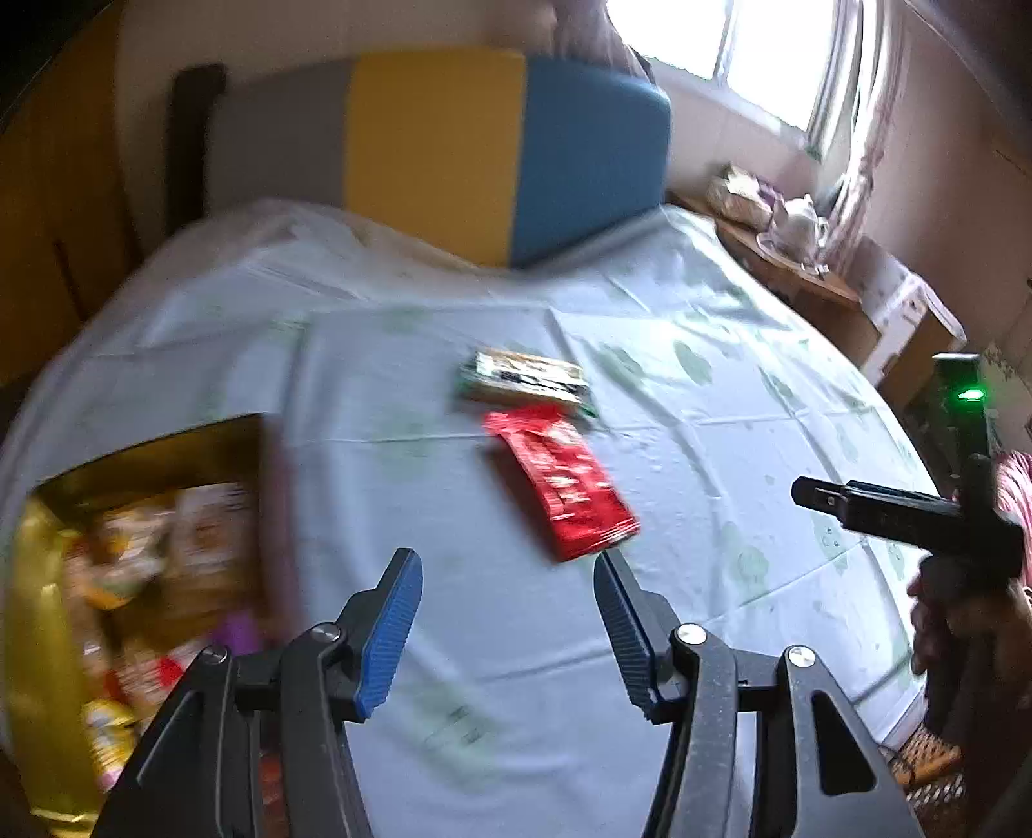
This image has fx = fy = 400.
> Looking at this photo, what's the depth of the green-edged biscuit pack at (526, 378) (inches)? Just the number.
12.3
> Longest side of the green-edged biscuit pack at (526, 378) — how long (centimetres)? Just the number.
10.7
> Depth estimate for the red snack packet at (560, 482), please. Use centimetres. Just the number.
25.8
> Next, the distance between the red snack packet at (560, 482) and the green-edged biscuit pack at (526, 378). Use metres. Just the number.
0.098
